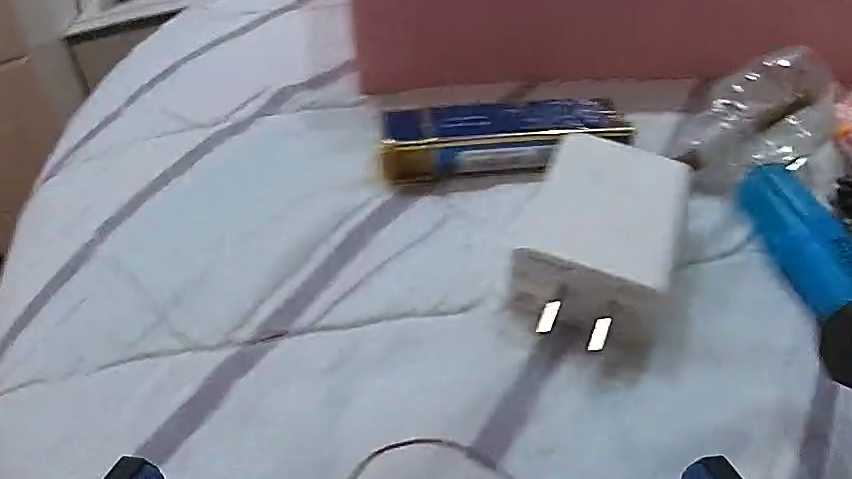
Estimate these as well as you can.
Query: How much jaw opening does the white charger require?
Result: 0.037 m.
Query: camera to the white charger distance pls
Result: 0.138 m.
